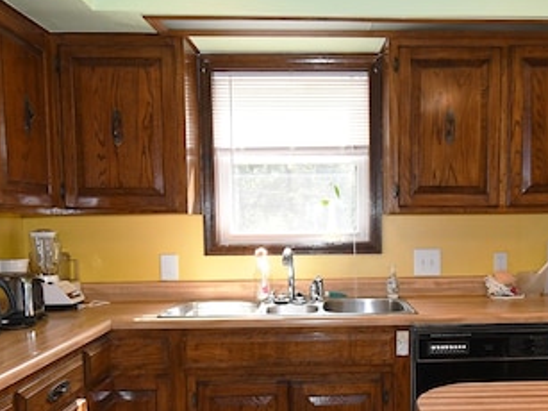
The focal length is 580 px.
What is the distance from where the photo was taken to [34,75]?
255 centimetres

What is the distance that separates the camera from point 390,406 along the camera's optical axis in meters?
2.34

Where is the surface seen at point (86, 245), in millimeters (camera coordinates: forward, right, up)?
(3048, -927, -214)

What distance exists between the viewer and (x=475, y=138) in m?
2.57

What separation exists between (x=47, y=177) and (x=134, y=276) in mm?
684

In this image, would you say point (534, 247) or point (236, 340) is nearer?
point (236, 340)

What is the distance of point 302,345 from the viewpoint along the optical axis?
2367mm

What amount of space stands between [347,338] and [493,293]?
89 cm

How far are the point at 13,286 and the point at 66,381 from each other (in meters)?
0.49

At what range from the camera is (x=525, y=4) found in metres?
2.42

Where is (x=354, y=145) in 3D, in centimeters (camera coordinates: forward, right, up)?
(299, 42, 30)

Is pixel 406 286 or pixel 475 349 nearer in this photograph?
pixel 475 349

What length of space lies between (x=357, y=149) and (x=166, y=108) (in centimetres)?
95

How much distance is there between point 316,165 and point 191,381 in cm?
125

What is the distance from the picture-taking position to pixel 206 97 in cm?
301

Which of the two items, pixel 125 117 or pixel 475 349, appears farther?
pixel 125 117

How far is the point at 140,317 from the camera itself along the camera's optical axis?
8.16ft

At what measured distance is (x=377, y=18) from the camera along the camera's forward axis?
2.46 m

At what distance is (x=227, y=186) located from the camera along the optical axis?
303cm

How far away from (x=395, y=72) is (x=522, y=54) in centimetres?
57

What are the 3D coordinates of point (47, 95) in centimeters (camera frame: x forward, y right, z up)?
(264, -94, 45)
